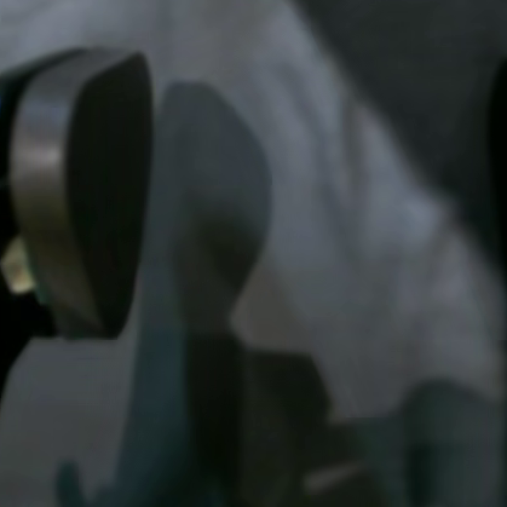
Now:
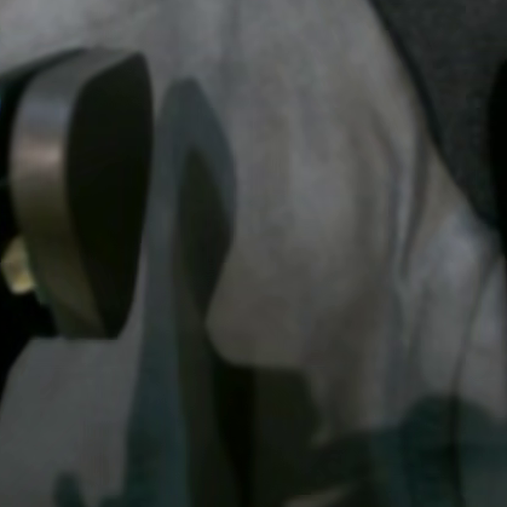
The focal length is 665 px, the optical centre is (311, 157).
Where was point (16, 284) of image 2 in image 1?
on the gripper
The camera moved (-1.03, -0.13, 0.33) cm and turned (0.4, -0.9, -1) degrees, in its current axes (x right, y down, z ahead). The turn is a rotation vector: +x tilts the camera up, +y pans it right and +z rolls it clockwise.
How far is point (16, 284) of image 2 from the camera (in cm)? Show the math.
Match in image 1: it moves with the camera, so can't triangulate
Depth ≈ 7.9 cm
